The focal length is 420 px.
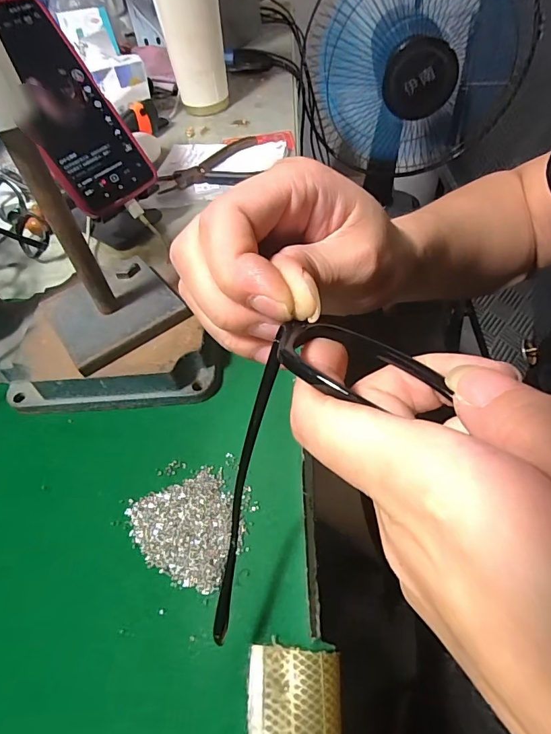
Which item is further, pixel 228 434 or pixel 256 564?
pixel 228 434

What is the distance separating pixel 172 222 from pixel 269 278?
0.33 metres

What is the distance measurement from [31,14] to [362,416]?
43.1 centimetres

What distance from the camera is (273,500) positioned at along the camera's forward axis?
243 millimetres

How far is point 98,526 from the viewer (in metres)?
0.24

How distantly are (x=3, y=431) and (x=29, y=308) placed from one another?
0.313 feet

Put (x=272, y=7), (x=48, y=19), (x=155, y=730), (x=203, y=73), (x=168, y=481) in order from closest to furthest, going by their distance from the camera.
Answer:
(x=155, y=730) < (x=168, y=481) < (x=48, y=19) < (x=203, y=73) < (x=272, y=7)

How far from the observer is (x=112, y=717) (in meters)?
0.20

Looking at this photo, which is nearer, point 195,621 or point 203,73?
point 195,621

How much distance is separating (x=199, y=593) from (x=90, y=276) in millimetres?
194

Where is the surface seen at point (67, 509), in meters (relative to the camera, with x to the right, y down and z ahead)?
(-0.123, 0.083, 0.252)

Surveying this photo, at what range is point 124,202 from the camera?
0.37 metres

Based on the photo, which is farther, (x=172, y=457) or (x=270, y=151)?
(x=270, y=151)

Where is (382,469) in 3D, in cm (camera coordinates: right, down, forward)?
(2.4, 2.2, 9.4)

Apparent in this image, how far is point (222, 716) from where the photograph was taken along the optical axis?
195mm

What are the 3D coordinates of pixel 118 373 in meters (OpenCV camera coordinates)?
(-0.101, 0.003, 0.268)

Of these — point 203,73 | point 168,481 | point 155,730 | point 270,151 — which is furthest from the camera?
point 203,73

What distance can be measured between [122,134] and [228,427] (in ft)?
0.94

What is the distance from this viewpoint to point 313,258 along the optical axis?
148 millimetres

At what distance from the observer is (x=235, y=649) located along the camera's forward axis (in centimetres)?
20.7

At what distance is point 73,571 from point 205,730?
0.10m

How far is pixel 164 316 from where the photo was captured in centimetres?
28.2

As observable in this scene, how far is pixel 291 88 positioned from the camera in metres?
0.59
